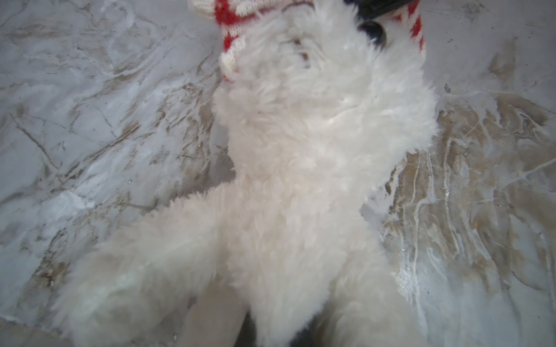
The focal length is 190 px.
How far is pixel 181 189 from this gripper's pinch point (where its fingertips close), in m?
0.12

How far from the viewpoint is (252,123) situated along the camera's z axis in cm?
8.4

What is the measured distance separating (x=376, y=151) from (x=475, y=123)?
6.83 inches

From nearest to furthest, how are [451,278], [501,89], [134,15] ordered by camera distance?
[451,278]
[501,89]
[134,15]

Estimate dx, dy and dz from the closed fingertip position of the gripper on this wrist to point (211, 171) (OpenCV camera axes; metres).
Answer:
(-0.056, -0.060, 0.083)

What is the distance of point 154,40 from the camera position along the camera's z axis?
22.1 cm

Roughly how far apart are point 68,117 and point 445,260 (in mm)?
364

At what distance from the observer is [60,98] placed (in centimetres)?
20.4

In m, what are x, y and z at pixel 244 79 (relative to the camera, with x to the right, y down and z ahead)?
(-0.013, -0.042, 0.086)

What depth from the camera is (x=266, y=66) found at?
8.2cm

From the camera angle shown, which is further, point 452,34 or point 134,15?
point 134,15

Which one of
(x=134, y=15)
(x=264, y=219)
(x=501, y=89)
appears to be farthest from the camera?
(x=134, y=15)

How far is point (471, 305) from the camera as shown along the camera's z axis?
0.14 metres

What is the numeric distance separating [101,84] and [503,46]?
1.387 feet

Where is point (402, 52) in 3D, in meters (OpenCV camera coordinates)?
(0.061, -0.058, 0.093)

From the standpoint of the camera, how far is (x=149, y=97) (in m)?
0.20

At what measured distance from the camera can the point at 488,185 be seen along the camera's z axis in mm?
167

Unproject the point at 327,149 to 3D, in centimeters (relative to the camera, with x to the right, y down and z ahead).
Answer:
(2.2, -1.3, 8.1)

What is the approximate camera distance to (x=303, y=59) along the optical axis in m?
0.08

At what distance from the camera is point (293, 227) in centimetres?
7.4

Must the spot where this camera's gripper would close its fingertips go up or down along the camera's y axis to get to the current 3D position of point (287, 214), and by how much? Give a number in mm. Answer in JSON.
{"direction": "up", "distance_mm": 39}

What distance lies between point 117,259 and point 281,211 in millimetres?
72

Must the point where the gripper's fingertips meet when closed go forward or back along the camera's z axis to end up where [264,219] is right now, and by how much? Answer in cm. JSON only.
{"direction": "back", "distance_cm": 1.8}

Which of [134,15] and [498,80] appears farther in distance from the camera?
[134,15]

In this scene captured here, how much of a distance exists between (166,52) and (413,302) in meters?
0.32

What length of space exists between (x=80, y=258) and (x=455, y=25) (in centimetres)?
42.3

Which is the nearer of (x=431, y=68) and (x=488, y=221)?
(x=488, y=221)
